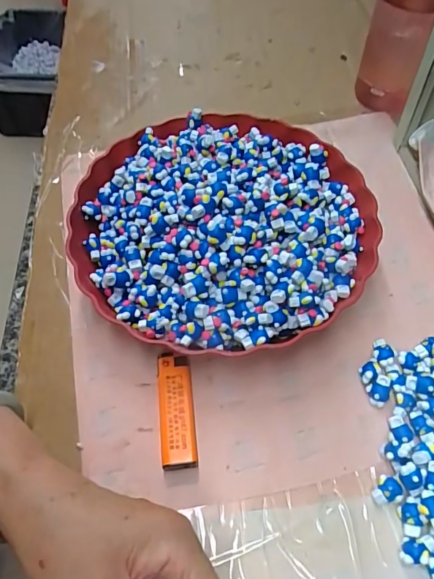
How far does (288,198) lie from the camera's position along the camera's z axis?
35.8 centimetres

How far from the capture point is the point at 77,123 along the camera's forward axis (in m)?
0.518

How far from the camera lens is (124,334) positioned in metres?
0.359

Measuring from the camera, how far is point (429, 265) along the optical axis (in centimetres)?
39.0

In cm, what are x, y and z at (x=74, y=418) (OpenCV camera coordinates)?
(-10.1, 9.2, 32.0)

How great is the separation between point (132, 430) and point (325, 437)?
0.440 feet

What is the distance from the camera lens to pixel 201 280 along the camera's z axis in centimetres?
31.8

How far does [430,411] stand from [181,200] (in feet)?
0.755

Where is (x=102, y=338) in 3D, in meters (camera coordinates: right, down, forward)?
(-0.091, 0.039, 0.359)

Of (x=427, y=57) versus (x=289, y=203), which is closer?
(x=289, y=203)

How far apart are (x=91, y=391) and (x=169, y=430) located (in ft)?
0.228

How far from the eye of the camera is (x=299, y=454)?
0.307 m

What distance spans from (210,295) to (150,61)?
1.291 ft

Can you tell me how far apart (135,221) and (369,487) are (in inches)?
9.97

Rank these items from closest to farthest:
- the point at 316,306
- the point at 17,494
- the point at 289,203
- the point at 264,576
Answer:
1. the point at 17,494
2. the point at 264,576
3. the point at 316,306
4. the point at 289,203

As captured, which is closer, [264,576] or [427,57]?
[264,576]

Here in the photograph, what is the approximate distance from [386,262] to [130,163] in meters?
0.242

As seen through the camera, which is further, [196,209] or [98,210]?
[98,210]

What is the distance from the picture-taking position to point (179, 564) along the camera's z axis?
0.212 metres

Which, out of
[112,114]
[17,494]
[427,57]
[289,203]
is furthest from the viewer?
[112,114]

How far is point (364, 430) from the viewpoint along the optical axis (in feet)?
1.022

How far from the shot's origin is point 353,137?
0.478m

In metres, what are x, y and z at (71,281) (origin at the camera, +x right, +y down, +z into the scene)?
(-0.125, -0.007, 0.387)
